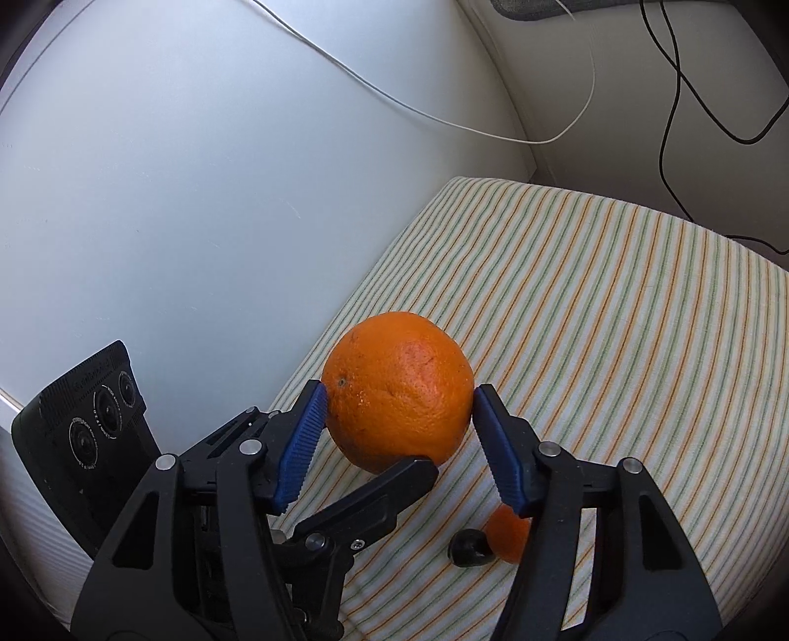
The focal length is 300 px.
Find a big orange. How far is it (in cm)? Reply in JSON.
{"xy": [398, 389], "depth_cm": 9.5}
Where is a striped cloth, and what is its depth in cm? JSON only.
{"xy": [616, 305], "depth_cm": 13.2}
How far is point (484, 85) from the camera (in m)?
0.276
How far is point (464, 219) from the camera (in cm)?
23.2
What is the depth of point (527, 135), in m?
0.341
